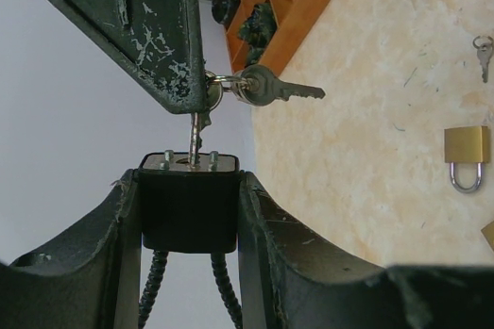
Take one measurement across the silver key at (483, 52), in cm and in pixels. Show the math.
True span ≈ 4.0 cm
Edge pixels: (483, 36), (483, 81)
Span in the image = 81 - 36 = 45 px
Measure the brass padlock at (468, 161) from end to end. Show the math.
True span ≈ 5.7 cm
Edge pixels: (467, 127), (469, 192)
Span in the image = sqrt((469 - 467)^2 + (192 - 127)^2) = 65 px
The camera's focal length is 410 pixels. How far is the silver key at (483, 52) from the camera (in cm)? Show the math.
Depth = focal length * true span / span in the image = 410 * 4.0 / 45 = 36.4 cm
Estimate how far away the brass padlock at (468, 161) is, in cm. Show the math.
Depth = focal length * true span / span in the image = 410 * 5.7 / 65 = 36.0 cm
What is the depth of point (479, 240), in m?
0.339
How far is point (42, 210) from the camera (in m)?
0.655
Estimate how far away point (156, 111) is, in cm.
78.0
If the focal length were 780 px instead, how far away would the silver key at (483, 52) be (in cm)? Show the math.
Depth = focal length * true span / span in the image = 780 * 4.0 / 45 = 69.3 cm
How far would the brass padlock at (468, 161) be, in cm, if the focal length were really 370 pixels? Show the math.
Depth = focal length * true span / span in the image = 370 * 5.7 / 65 = 32.4 cm
